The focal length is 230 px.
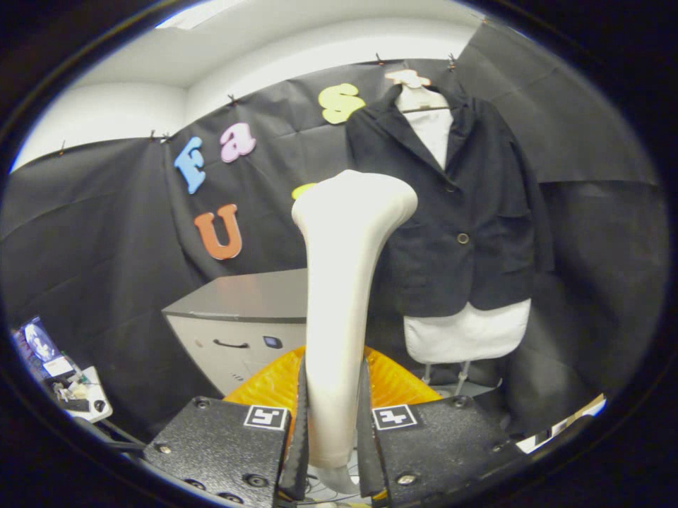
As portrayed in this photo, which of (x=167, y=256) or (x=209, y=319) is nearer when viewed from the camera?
(x=209, y=319)

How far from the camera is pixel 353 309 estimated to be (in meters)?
0.12

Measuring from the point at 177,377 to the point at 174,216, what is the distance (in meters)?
1.13

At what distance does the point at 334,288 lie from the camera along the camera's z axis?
12.7cm

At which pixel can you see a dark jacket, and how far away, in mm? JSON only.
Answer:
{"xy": [463, 211], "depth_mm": 446}

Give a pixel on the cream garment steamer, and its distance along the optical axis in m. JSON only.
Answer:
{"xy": [347, 283], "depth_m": 0.129}

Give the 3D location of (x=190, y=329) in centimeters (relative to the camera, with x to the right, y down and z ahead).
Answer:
(-42.5, 24.5, 51.4)

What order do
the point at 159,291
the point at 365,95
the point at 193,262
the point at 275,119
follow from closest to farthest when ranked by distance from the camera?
the point at 365,95 → the point at 275,119 → the point at 159,291 → the point at 193,262

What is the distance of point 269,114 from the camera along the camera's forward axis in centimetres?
85.6

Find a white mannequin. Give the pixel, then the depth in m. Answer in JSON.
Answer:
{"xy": [467, 335], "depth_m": 0.481}

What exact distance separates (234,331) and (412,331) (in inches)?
17.56

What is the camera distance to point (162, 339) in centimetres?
89.7

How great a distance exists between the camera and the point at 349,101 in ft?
2.50

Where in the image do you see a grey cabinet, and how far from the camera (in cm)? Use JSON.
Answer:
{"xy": [246, 317], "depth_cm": 44.2}

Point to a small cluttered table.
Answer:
(82,396)

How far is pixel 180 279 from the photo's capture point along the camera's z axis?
3.623 ft

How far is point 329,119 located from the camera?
0.81 meters

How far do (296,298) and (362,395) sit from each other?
0.43m

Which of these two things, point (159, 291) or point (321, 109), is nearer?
point (321, 109)

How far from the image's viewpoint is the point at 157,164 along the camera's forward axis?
92.0 centimetres

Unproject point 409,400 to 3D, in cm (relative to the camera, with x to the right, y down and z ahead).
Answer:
(3.1, 7.3, 7.5)

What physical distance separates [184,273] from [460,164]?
4.749 feet
